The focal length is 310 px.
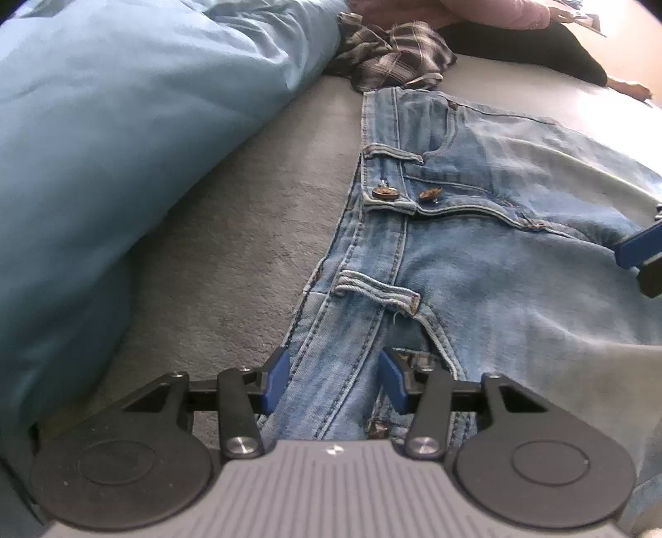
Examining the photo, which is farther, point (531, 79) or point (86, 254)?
point (531, 79)

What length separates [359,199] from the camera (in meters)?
0.211

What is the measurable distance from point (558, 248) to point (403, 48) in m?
0.311

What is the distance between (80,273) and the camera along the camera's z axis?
112 mm

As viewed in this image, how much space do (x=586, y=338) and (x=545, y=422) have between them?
13.0cm

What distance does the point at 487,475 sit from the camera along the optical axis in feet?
0.158

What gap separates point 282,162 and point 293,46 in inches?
6.30

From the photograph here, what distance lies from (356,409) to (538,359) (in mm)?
108

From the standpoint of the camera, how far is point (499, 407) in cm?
7.2

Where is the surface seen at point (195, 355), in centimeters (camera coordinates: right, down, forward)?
(-8.9, 4.2, 17.8)

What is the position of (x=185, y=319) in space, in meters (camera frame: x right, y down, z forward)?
(-0.101, 0.021, 0.190)

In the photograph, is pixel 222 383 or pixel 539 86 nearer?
pixel 222 383

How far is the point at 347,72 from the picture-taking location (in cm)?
34.2

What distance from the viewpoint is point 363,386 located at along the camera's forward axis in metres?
0.146

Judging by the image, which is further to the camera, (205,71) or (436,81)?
(436,81)

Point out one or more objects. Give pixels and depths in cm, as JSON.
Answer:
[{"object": "big blue duvet", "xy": [123, 145], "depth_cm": 11.7}, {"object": "grey bed sheet", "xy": [215, 248], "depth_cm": 21.6}, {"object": "crumpled dark plaid shirt", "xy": [396, 54], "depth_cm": 29.0}]

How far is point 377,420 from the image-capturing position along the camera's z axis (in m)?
0.135

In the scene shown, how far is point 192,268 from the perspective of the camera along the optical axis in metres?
0.210
